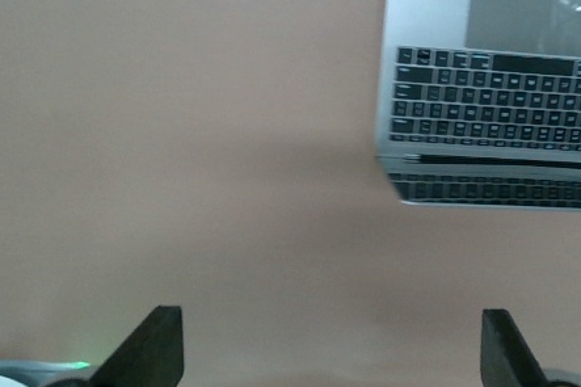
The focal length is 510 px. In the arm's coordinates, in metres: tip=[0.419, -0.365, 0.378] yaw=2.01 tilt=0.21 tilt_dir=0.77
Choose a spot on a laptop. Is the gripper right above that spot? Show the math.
Laptop: pixel (521, 68)
Going straight down, the gripper lands at: (330, 83)
Error right in the picture ≈ 0.202 m
Error up in the picture ≈ 0.010 m
Picture right, in the arm's axes = (cos(yaw), sin(yaw)) = (cos(2.01), sin(2.01)) = (-0.425, 0.905)
Picture up, in the arm's axes = (-sin(yaw), cos(yaw)) = (-0.905, -0.425)
Move = error right × picture right + error up × picture up = 0.202 × (-0.425, 0.905) + 0.010 × (-0.905, -0.425) = (-0.095, 0.179) m
Goal = tip + move = (0.419, -0.365) + (-0.095, 0.179) = (0.324, -0.186) m
Distance to move = √((-0.095)² + 0.179²) = 0.203 m
Lined up (within 0.02 m)? 0.203 ≥ 0.02, so no
